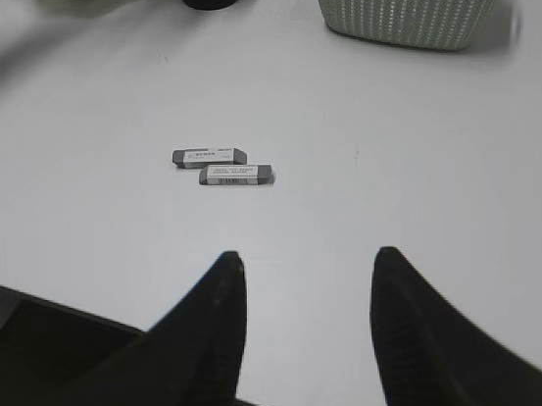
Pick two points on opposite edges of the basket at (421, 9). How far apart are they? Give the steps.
True size ~ 17.2 cm
Opposite edges: (321, 10), (489, 10)
Size in pixels = 489 - 321 = 168 px
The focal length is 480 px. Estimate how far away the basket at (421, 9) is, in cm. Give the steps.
Depth = focal length * true size / size in pixels = 480 * 17.2 / 168 = 49.1 cm
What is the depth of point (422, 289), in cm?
9.6
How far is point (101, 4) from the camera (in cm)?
57.9
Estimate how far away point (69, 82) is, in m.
0.499
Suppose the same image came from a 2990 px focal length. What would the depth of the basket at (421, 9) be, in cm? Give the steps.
Depth = focal length * true size / size in pixels = 2990 * 17.2 / 168 = 306.1 cm
